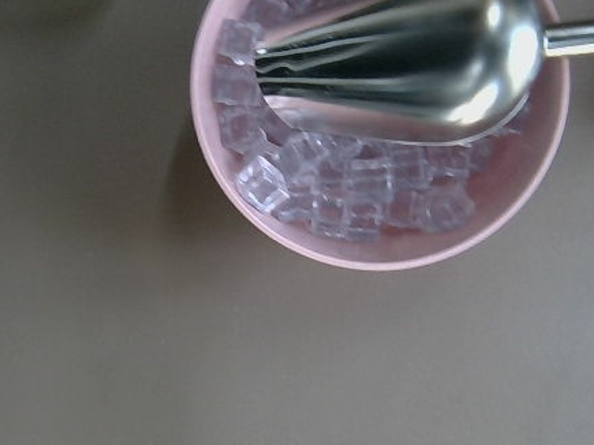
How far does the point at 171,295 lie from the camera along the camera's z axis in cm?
42.6

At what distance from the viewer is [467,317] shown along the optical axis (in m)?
0.44

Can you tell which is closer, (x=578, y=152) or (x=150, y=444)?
(x=150, y=444)

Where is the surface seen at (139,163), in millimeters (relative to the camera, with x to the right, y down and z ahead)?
(-108, -41, 430)

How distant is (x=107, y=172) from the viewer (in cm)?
42.8

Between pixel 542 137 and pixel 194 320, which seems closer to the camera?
pixel 542 137

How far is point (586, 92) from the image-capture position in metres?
0.46

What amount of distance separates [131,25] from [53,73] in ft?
0.21

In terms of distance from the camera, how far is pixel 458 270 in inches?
17.50

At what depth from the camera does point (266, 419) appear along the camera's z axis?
16.84 inches

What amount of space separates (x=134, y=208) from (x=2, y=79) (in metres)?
0.13

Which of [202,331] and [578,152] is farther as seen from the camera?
[578,152]

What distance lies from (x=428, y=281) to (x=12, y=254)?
0.937ft

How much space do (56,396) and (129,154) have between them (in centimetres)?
17.3

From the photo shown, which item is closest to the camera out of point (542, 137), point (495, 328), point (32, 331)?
point (542, 137)

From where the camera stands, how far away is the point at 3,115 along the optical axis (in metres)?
0.43

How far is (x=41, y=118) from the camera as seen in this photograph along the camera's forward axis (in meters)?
0.43

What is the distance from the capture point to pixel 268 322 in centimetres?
42.9

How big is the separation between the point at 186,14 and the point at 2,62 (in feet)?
0.43

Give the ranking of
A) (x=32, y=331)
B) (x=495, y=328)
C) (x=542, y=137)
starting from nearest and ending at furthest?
1. (x=542, y=137)
2. (x=32, y=331)
3. (x=495, y=328)

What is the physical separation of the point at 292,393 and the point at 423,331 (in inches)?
3.93

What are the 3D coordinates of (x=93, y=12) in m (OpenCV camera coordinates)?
(-0.141, -0.145, 0.437)

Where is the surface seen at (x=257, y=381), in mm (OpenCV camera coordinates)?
(-27, 109, 428)
